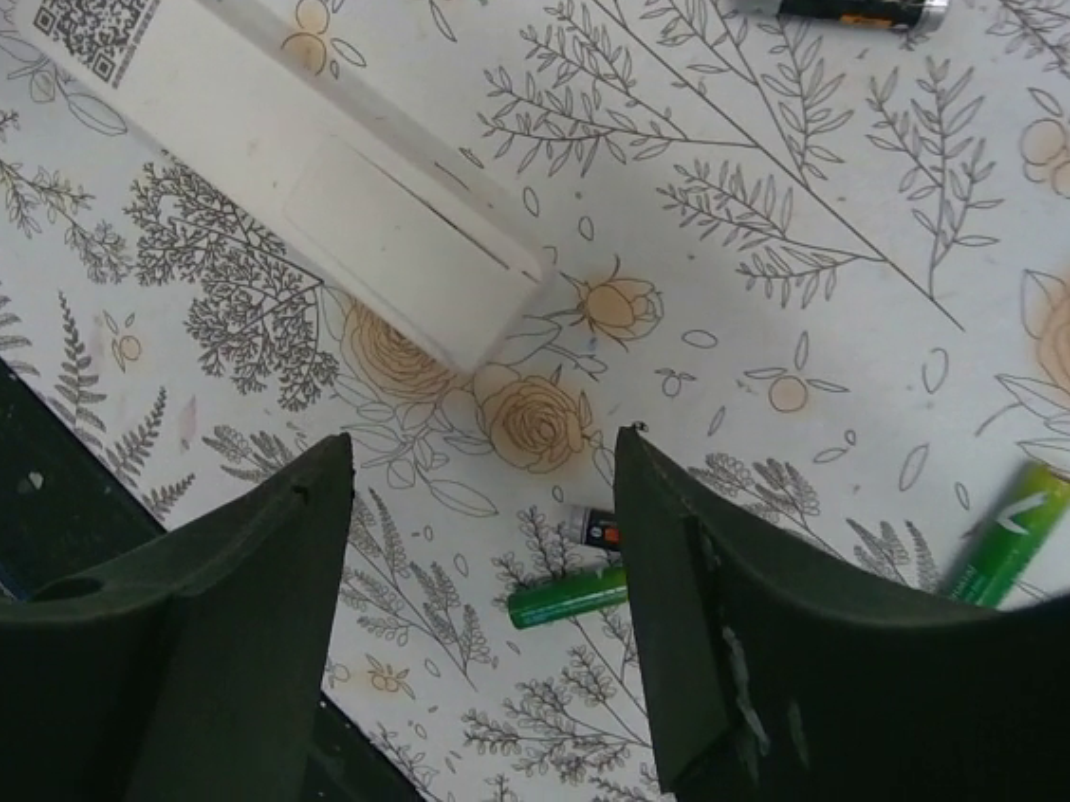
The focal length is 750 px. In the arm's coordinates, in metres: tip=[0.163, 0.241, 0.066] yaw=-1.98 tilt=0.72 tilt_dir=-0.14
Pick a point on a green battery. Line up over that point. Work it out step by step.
Green battery: at (1040, 497)
Where the gripper would land: (530, 392)
Offset right in the picture ≈ 0.120 m
Offset up in the picture ≈ -0.016 m
Picture right, in the arm's axes = (cos(yaw), sin(yaw)) = (cos(-1.98), sin(-1.98)) = (-0.398, -0.917)
Picture up, in the arm's axes = (-sin(yaw), cos(yaw)) = (0.917, -0.398)
Move = offset right × picture right + offset up × picture up = 0.120 × (-0.398, -0.917) + (-0.016) × (0.917, -0.398) = (-0.062, -0.104) m
Target = tip + move = (0.163, 0.241) + (-0.062, -0.104) = (0.101, 0.137) m
Length of the move = √((-0.062)² + (-0.104)²) = 0.121 m
Lined up before moving (within 0.02 m)? 0.121 ≥ 0.02, so no
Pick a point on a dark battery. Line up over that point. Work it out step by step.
Dark battery: at (866, 0)
Where the gripper would land: (530, 392)
Offset right in the picture ≈ 0.073 m
Offset up in the picture ≈ 0.091 m
Picture right, in the arm's axes = (cos(yaw), sin(yaw)) = (cos(-1.98), sin(-1.98)) = (-0.398, -0.917)
Picture up, in the arm's axes = (-sin(yaw), cos(yaw)) = (0.917, -0.398)
Move = offset right × picture right + offset up × picture up = 0.073 × (-0.398, -0.917) + 0.091 × (0.917, -0.398) = (0.054, -0.103) m
Target = tip + move = (0.163, 0.241) + (0.054, -0.103) = (0.217, 0.138) m
Length of the move = √(0.054² + (-0.103)²) = 0.116 m
Lined up before moving (within 0.02 m)? 0.116 ≥ 0.02, so no
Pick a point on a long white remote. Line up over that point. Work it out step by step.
Long white remote: at (344, 177)
Where the gripper would land: (530, 392)
Offset right in the picture ≈ -0.040 m
Offset up in the picture ≈ 0.056 m
Picture right, in the arm's axes = (cos(yaw), sin(yaw)) = (cos(-1.98), sin(-1.98)) = (-0.398, -0.917)
Picture up, in the arm's axes = (-sin(yaw), cos(yaw)) = (0.917, -0.398)
Move = offset right × picture right + offset up × picture up = -0.040 × (-0.398, -0.917) + 0.056 × (0.917, -0.398) = (0.067, 0.014) m
Target = tip + move = (0.163, 0.241) + (0.067, 0.014) = (0.230, 0.255) m
Length of the move = √(0.067² + 0.014²) = 0.068 m
Lined up before moving (within 0.02 m)? 0.068 ≥ 0.02, so no
